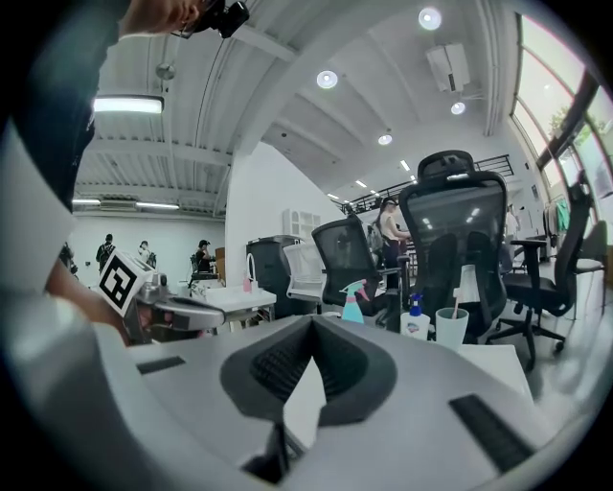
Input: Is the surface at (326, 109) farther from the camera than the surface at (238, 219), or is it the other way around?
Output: surface at (326, 109)
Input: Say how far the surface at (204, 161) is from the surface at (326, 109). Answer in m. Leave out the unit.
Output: 3.55
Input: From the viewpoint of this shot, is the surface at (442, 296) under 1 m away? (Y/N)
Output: Y.
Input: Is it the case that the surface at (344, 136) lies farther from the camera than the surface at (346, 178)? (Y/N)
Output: N.
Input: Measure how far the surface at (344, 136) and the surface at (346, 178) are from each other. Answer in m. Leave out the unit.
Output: 1.92
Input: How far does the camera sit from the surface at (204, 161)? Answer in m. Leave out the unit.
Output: 1.87
